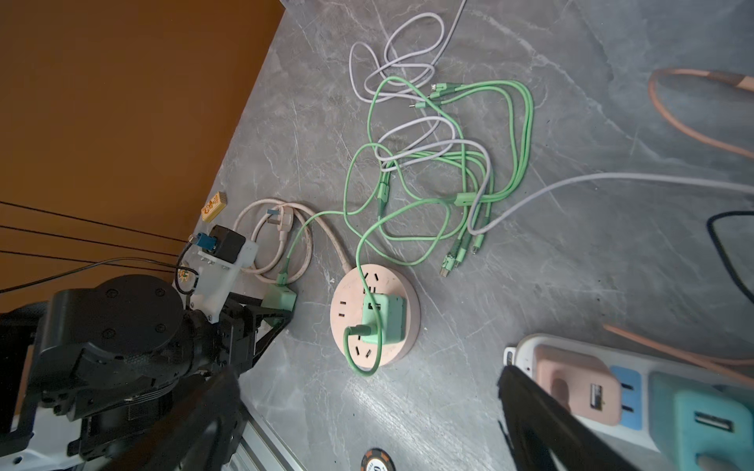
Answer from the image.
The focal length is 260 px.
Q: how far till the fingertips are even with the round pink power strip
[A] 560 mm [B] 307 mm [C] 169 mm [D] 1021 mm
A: C
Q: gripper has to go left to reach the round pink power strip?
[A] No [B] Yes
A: A
